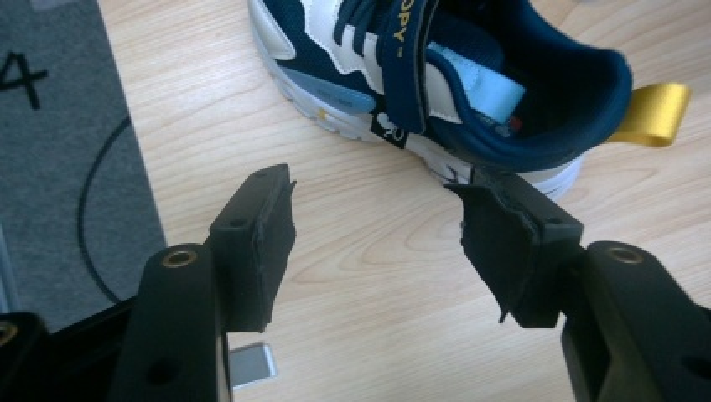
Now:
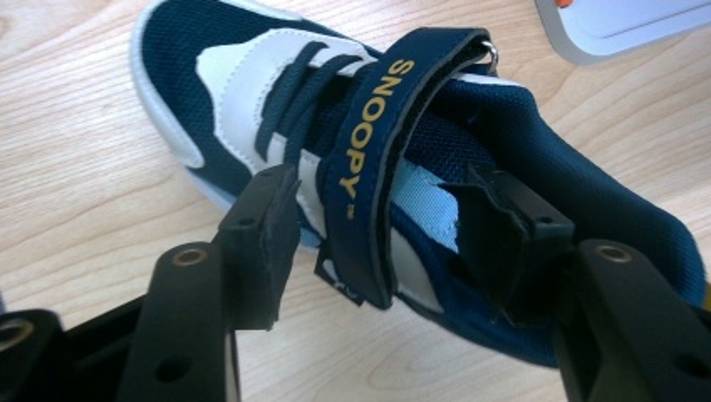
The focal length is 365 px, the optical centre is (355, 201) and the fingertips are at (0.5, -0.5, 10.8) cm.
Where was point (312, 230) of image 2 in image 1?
[372, 93]
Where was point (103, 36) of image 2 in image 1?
out of view
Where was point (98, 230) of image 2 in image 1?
[209, 122]
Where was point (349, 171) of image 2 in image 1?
[399, 26]
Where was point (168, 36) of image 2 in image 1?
out of view
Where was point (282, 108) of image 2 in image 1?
[352, 8]
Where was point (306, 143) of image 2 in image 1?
[368, 28]
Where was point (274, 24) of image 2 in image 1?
out of view
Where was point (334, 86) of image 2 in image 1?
out of view
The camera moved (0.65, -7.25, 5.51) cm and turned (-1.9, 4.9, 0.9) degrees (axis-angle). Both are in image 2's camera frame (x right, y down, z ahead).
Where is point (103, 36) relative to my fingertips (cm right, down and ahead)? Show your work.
Same point in image 1: out of view, so can't triangulate
Depth by eye ≈ 17.7 cm
Right of the camera ≈ -12.4 cm
Down from the camera ≈ -8.1 cm
From the fingertips = (right, down, depth) − fingertips = (-12.4, -8.1, 17.7) − (0.5, -0.5, 10.8) = (-12.9, -7.6, 6.9) cm
If I closed now, would that point be between the fingertips? no
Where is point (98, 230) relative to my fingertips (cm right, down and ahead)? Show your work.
Same point in image 1: (209, 122)
Lens distortion: small
Without the rotation = (209, 122) rotated by (1.9, -4.9, -0.9) degrees = (169, 108)
Shift in y = 108 − 230 = -122 px
Pixels from centre = 108 − 201 = -93 px
Depth = (focal length × move down − pixels from centre × move ahead) / shift = (365 × (-7.25) − (-93) × 5.51) / (-122) = (-2646.25 − (-512.43)) / (-122) = -2133.82 / (-122) = 17.5 cm
Right of the camera ≈ -12.5 cm
Down from the camera ≈ 1.4 cm
From the fingertips = (right, down, depth) − fingertips = (-12.5, 1.4, 17.5) − (0.5, -0.5, 10.8) = (-13.0, 1.9, 6.7) cm
If I closed now, would that point be between the fingertips? no
